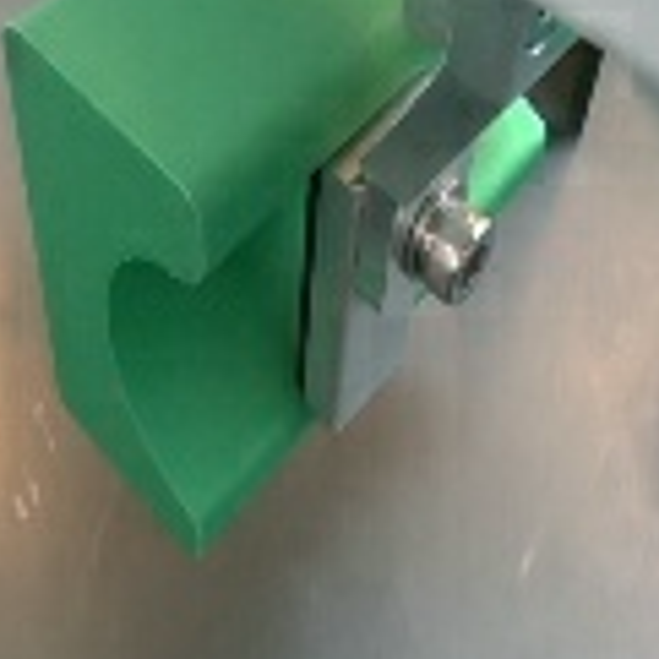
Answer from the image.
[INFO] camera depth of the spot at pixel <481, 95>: 0.116 m
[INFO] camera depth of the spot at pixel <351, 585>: 0.199 m
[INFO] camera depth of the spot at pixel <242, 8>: 0.118 m
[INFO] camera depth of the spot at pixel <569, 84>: 0.285 m
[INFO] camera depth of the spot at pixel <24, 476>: 0.207 m
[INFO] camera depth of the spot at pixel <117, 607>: 0.190 m
